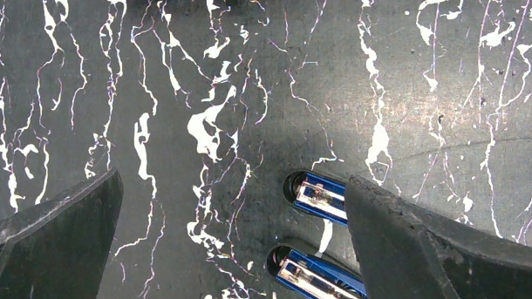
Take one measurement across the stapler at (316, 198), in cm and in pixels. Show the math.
Physical size: about 2.6 cm
Endpoints: (311, 215), (324, 176)
Size in pixels = sqrt((324 - 311)^2 + (215 - 176)^2) = 41 px
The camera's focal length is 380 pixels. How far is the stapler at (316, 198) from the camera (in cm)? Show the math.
Distance from the camera = focal length * physical size / size in pixels = 380 * 2.6 / 41 = 24.1 cm
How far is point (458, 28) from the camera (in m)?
0.248
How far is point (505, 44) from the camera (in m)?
0.241
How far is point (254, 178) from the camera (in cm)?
27.9
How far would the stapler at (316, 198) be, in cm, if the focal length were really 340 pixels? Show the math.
Distance from the camera = focal length * physical size / size in pixels = 340 * 2.6 / 41 = 21.6 cm
